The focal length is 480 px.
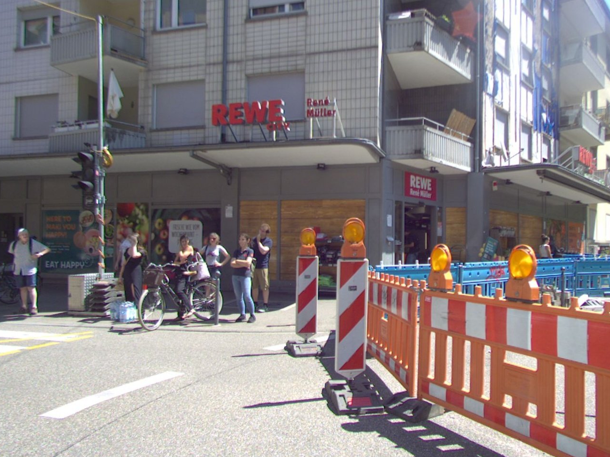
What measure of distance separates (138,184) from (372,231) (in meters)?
7.16

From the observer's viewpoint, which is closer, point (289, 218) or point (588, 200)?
point (289, 218)

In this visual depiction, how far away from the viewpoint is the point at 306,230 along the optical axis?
41.5 feet

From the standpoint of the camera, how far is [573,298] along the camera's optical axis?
281 cm

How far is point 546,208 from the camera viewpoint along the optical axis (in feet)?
58.0

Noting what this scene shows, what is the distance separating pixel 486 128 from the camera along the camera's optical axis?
14.0 m

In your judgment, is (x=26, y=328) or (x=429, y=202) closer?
(x=26, y=328)

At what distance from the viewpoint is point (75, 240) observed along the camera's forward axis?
15.2 m

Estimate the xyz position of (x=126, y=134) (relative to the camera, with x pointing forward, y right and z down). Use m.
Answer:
(13.43, -4.85, -2.49)

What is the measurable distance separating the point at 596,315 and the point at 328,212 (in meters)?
6.68

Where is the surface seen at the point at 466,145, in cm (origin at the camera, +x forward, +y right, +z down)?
(1327, 461, -229)

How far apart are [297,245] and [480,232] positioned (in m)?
5.53

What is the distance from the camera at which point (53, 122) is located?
15.3 metres

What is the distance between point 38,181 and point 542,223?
17.4m

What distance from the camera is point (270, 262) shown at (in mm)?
9781

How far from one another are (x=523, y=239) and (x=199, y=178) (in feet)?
33.6

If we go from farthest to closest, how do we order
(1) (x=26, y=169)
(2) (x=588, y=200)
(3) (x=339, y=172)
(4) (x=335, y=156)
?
(2) (x=588, y=200) > (1) (x=26, y=169) > (3) (x=339, y=172) > (4) (x=335, y=156)

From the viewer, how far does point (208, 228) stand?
1370 centimetres

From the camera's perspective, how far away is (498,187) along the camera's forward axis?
1430 cm

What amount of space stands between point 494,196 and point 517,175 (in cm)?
104

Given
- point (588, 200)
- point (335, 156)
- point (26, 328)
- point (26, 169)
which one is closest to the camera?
point (26, 328)

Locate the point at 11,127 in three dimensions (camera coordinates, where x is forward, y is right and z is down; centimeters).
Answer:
(1570, -916, -309)

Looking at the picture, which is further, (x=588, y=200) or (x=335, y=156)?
(x=588, y=200)
